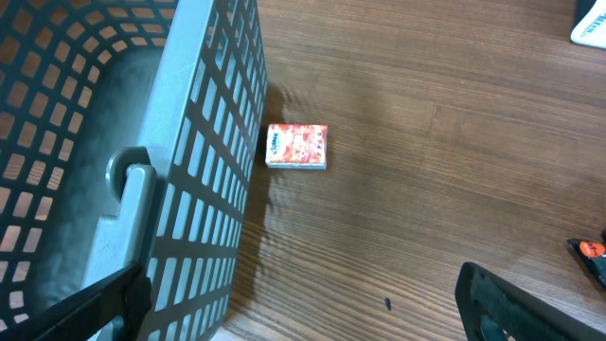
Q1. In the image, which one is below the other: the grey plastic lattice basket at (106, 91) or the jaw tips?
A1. The jaw tips appear below the grey plastic lattice basket at (106, 91) in the image.

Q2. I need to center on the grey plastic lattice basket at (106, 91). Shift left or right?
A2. That's left.

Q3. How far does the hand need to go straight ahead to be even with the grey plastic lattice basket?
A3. 343 mm along the approach axis.

